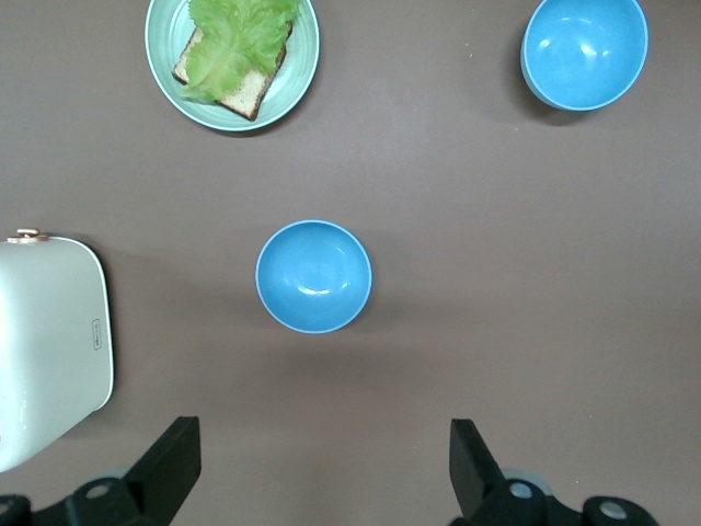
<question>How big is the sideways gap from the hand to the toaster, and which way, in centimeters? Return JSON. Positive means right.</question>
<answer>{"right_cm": -30}</answer>
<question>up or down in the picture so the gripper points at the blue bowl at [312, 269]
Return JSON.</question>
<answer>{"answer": "up"}</answer>
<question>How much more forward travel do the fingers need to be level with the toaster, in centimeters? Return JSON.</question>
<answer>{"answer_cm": 28}</answer>
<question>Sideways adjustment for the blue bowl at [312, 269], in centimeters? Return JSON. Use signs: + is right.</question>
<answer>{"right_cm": -4}</answer>
